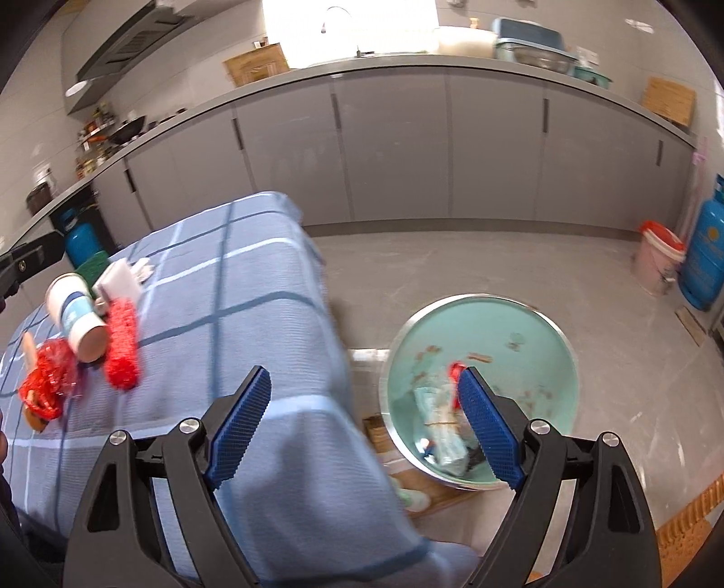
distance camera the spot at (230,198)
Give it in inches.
46.1 in.

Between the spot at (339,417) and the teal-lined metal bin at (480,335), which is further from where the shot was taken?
The teal-lined metal bin at (480,335).

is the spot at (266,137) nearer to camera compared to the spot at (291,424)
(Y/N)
N.

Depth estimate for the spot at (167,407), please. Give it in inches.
6.0 in.

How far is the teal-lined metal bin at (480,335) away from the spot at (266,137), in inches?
42.8 in.

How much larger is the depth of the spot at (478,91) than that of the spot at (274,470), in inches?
25.1 in.

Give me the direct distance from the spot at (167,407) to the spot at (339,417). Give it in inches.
4.9 in.

